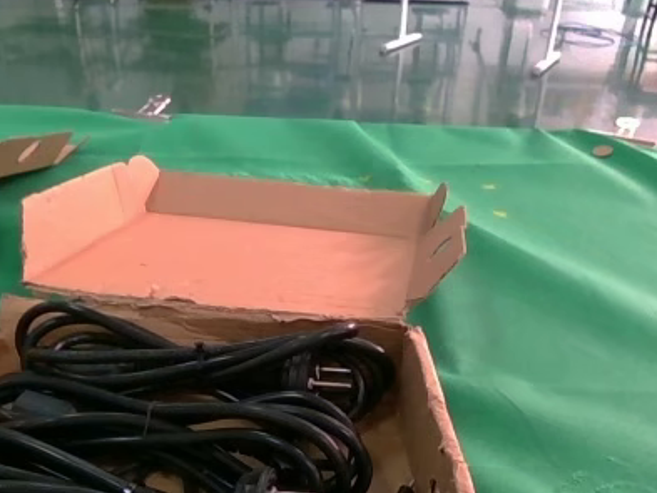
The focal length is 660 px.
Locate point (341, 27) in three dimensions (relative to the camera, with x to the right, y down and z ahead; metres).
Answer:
(0.082, -1.417, 4.332)

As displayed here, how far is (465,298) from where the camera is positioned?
0.443m

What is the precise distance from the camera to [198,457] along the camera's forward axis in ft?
0.955

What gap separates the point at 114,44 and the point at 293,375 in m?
4.087

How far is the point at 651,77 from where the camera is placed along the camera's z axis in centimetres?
351.5

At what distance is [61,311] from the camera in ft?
1.153

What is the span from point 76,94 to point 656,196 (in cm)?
311.1

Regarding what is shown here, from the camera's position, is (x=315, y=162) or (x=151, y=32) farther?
(x=151, y=32)

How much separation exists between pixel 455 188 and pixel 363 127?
0.557ft

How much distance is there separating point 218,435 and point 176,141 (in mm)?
461

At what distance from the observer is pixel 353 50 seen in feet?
12.760

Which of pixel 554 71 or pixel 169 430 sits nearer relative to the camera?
pixel 169 430

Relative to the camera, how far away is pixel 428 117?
9.778ft

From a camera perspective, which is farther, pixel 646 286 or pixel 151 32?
pixel 151 32

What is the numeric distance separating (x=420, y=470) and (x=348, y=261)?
0.642 feet

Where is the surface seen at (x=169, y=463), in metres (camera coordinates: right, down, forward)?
(-0.073, 0.100, 0.294)

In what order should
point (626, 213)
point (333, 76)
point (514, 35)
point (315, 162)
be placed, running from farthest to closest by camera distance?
point (514, 35)
point (333, 76)
point (315, 162)
point (626, 213)

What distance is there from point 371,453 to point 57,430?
0.149 metres

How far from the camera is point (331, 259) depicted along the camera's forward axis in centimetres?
45.6

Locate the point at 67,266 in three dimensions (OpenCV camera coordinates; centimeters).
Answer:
(-17.1, 1.3, 42.1)

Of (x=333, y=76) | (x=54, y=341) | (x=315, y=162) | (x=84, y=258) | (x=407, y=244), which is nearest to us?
(x=54, y=341)

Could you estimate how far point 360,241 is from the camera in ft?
1.607

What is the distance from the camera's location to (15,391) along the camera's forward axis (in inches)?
12.56
